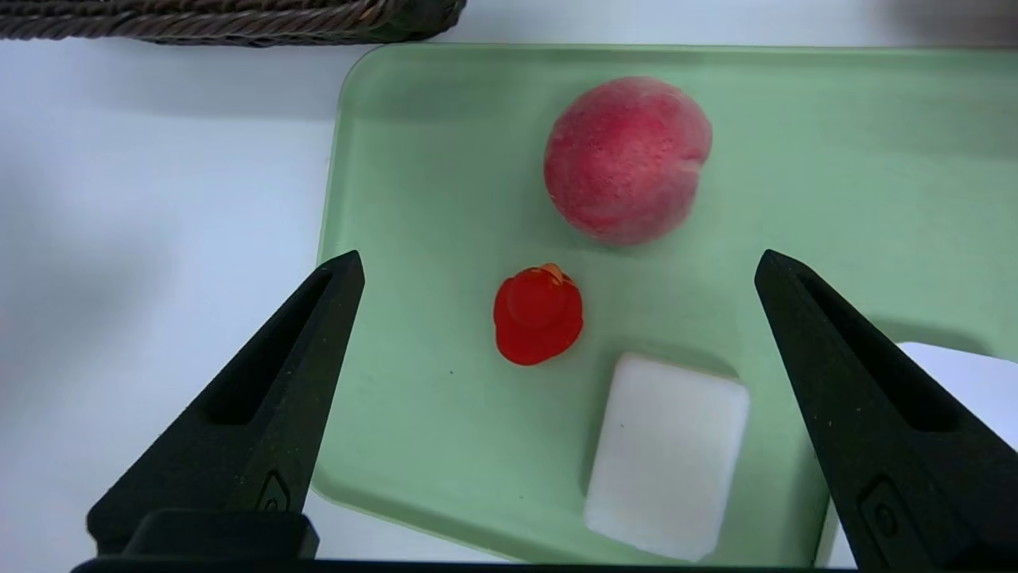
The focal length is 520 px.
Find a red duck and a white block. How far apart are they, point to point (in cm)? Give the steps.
Red duck: at (539, 313), depth ≈ 24.1 cm
White block: at (667, 453), depth ≈ 23.1 cm
Gap across the image ≈ 8.4 cm
Depth gap = 24.1 − 23.1 = 1.0 cm
Straight-line distance = √(gap across the image² + depth gap²) = √(8.4² + 1.0²) = 8.5 cm
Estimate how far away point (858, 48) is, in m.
0.24
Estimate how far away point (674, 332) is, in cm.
26.0
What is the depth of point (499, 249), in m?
0.29
